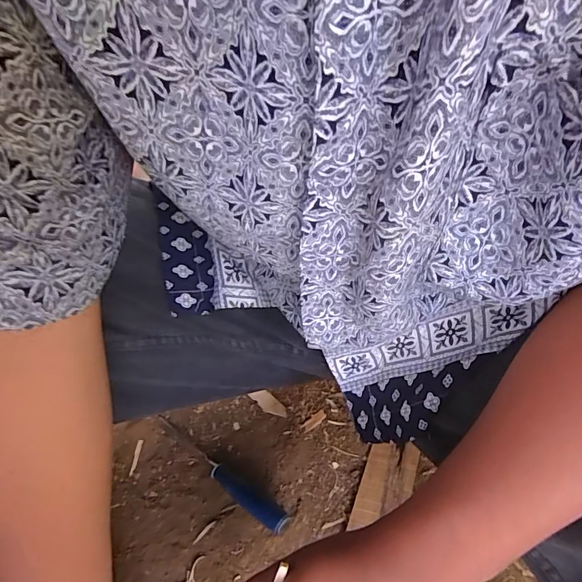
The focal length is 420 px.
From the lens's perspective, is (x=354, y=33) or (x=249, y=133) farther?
(x=249, y=133)

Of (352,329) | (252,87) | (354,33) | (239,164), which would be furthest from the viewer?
(352,329)

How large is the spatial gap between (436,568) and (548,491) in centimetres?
7.2

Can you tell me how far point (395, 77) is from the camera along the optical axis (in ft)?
0.55

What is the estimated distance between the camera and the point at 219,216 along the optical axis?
23.7cm

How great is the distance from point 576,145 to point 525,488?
150mm

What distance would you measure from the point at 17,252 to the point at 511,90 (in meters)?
0.21

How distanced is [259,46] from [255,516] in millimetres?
426

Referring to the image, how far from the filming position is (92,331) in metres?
0.26

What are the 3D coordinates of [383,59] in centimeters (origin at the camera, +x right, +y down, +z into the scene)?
(3.5, -8.2, 16.4)

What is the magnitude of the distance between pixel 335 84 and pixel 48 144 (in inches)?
5.02

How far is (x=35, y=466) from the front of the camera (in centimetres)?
22.0

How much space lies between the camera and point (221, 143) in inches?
8.12

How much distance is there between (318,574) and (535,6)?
0.26 metres

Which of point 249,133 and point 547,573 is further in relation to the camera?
point 547,573

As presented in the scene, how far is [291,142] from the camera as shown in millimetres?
188

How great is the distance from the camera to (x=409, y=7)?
15.4 centimetres

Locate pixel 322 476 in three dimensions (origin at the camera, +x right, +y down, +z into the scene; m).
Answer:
(0.038, 0.221, 0.473)

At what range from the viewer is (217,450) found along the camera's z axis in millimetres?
510

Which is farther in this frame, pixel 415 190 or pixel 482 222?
pixel 482 222

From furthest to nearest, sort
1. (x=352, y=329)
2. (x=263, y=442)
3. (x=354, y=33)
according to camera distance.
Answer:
(x=263, y=442) > (x=352, y=329) > (x=354, y=33)

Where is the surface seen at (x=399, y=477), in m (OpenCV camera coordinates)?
(0.125, 0.214, 0.449)

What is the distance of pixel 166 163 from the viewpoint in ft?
0.73
